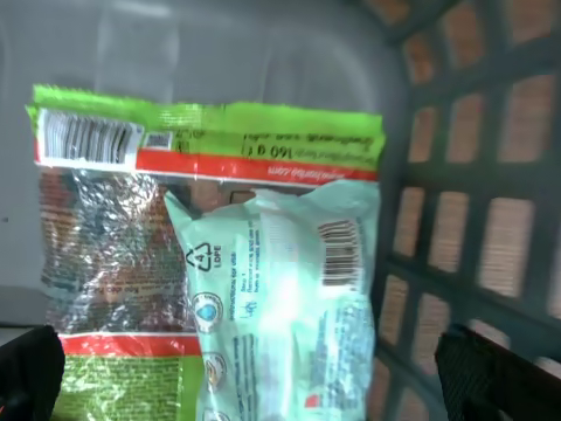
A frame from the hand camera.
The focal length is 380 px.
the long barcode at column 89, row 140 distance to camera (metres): 0.145
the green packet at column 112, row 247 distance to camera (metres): 0.150
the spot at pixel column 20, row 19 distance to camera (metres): 0.148
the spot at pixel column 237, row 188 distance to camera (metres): 0.161
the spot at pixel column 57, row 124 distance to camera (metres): 0.145
